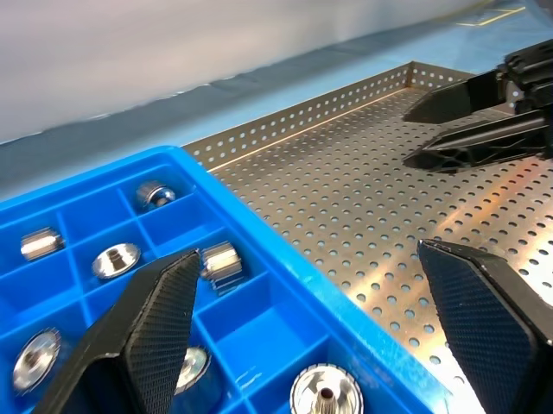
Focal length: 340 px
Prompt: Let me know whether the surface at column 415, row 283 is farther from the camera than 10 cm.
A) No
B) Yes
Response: B

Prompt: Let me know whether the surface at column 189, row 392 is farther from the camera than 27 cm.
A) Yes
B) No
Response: B

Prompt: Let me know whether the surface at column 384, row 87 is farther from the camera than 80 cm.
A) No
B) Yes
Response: A

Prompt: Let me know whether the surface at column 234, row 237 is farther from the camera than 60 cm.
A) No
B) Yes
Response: A

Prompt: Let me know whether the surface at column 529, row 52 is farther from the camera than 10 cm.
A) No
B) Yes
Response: B

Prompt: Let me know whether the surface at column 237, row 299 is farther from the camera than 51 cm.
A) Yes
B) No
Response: B

